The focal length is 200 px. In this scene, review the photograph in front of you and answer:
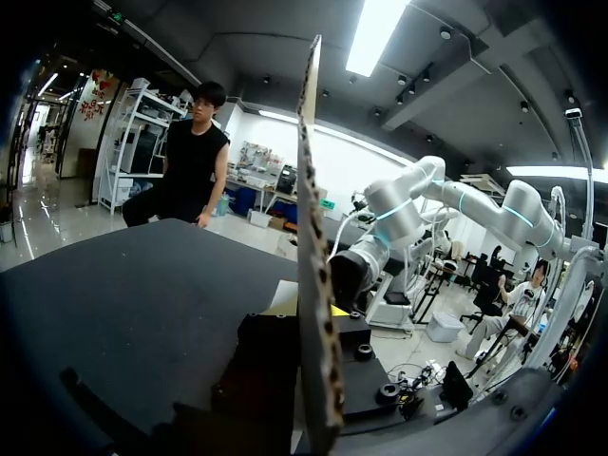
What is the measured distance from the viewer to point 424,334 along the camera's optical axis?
165.8 cm

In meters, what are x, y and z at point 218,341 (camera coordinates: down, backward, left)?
(0.183, -0.250, 0.134)

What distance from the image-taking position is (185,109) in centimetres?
269.1

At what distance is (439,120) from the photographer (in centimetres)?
309.3

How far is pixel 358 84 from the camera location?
3.141 m

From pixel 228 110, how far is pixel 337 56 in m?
2.936

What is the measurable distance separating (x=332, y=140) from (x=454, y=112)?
307.4cm

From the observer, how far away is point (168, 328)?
22.4 cm

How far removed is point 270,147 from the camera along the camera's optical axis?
4.849 metres

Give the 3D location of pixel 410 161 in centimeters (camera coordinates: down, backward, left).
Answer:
(-157.9, -445.1, -267.7)

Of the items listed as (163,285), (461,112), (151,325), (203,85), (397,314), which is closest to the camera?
(151,325)

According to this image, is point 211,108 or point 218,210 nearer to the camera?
point 211,108

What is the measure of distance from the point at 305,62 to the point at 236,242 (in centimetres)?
380.4

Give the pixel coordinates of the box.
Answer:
(313, 237)

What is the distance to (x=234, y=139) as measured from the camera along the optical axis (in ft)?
15.889

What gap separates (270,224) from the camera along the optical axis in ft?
14.009

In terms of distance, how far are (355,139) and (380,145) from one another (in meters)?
0.632
